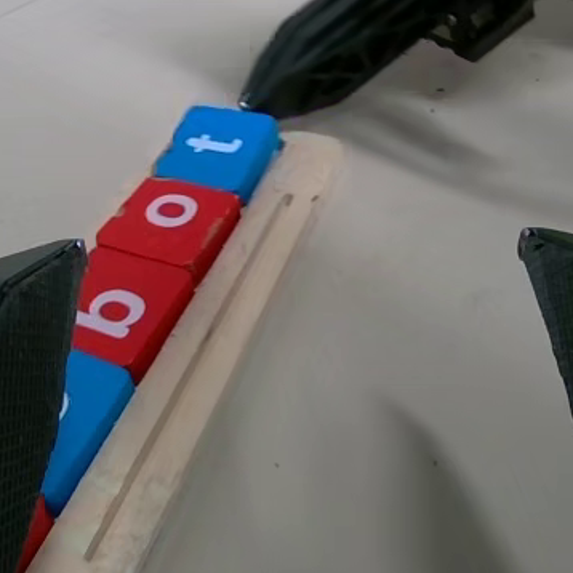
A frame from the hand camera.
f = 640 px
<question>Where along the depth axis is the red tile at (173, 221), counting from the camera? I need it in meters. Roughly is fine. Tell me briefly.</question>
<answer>It's about 0.17 meters away.</answer>
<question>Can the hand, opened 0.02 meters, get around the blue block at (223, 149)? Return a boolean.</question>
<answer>False</answer>
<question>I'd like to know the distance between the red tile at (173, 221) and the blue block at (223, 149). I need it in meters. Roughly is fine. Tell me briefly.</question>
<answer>Close to 0.03 meters.</answer>
